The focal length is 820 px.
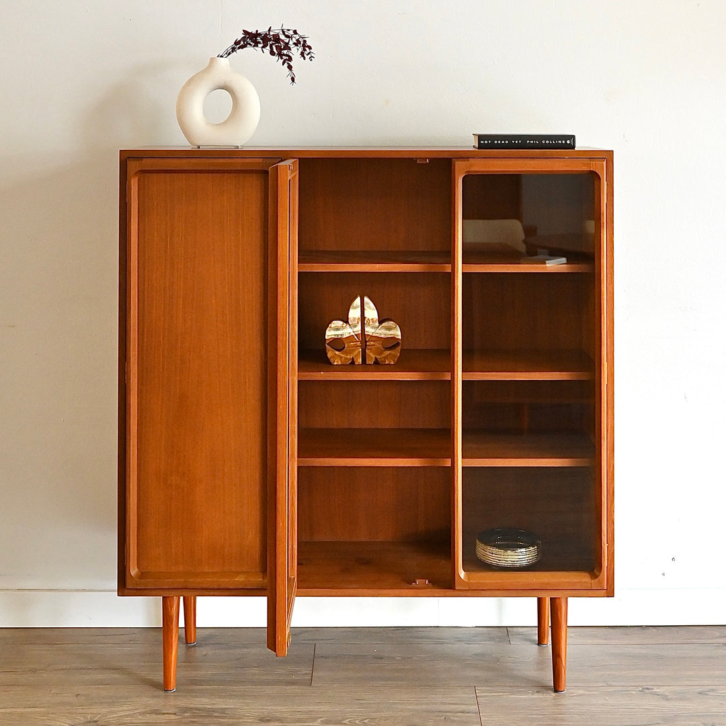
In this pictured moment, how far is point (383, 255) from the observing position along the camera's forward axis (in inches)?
86.7

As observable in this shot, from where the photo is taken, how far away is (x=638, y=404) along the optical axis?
2385 mm

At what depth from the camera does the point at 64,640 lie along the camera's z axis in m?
2.34

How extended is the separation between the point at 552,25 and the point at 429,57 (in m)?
0.35

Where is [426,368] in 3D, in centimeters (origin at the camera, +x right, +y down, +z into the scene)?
(16, 1, 207)

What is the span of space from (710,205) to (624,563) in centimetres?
106

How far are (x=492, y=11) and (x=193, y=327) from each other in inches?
48.8

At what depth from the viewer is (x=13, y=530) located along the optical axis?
95.1 inches

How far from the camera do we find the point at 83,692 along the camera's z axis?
207cm

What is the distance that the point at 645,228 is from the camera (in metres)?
2.34

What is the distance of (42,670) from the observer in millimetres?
2174

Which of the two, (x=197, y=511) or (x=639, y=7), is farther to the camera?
(x=639, y=7)

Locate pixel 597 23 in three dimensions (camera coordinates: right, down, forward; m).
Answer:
(0.65, -0.94, 2.29)

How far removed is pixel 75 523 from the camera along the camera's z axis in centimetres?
242

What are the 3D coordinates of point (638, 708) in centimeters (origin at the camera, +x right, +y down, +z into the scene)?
(66, 83, 198)

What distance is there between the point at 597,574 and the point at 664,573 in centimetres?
52

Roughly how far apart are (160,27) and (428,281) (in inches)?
40.5

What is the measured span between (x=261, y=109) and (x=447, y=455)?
1100 millimetres

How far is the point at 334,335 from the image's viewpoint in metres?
2.16

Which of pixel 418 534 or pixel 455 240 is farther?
pixel 418 534
